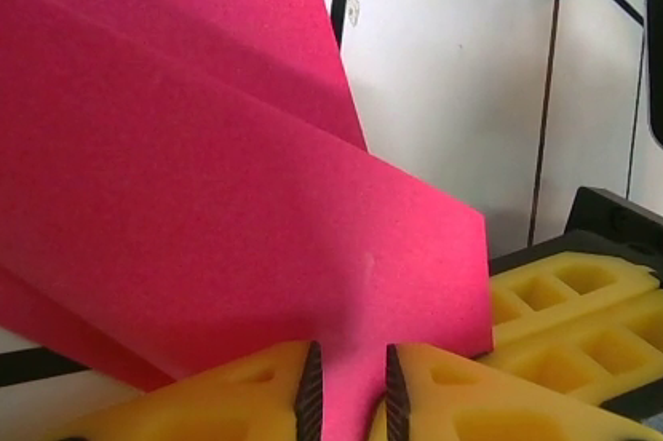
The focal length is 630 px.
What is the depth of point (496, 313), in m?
0.125
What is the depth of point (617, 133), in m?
0.249
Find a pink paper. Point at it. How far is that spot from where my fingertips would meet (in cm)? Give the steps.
Where the fingertips would meet: at (354, 371), depth ≈ 9.4 cm
Pink paper: at (208, 226), depth ≈ 8.3 cm
Ahead = object depth - fingertip depth = 8.3 - 9.4 = -1.1 cm
Right of the fingertips ≈ -1.9 cm
Down from the fingertips ≈ -2.3 cm
Straight-line distance = sqrt(ahead^2 + right^2 + down^2) = sqrt((-1.1)^2 + (-1.9)^2 + (-2.3)^2) = 3.2 cm
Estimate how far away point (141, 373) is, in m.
0.086
